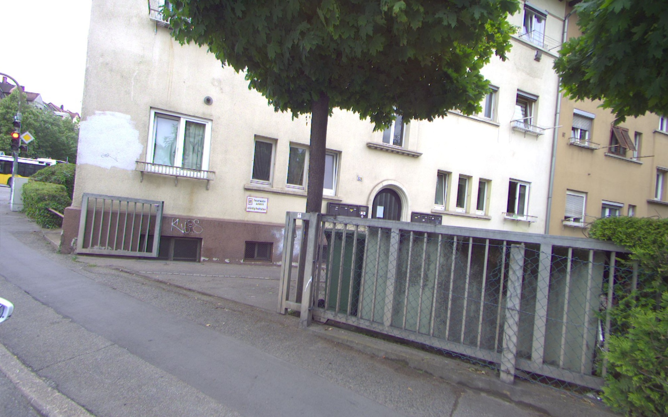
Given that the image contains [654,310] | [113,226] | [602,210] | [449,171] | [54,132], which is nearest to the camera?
[654,310]

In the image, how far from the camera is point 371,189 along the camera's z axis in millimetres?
9285

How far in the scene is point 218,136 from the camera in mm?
7608

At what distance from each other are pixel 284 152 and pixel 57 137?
217ft

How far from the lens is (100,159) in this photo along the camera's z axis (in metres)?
6.69

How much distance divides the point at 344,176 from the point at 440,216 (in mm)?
3282

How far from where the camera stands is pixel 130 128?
271 inches

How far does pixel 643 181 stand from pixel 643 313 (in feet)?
53.6

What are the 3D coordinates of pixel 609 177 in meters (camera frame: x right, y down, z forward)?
(10.93, -1.57, 13.68)

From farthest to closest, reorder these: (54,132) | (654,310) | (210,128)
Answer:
(54,132)
(210,128)
(654,310)

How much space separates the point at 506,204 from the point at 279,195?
7.81m

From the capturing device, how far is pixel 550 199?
12343mm

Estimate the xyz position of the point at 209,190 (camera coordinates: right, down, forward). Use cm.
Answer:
(-278, -57, 757)

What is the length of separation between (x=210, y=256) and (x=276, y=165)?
2494mm

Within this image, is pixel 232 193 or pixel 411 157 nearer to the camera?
pixel 232 193

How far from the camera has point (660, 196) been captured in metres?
15.3

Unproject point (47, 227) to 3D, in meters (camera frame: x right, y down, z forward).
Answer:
(-6.71, 0.21, 8.01)

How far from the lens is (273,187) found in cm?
821

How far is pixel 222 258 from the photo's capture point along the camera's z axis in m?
7.62

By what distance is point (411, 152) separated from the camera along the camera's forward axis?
378 inches

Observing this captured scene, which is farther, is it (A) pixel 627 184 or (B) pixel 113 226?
(A) pixel 627 184

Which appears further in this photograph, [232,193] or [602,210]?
[602,210]

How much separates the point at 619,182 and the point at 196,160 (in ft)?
52.3
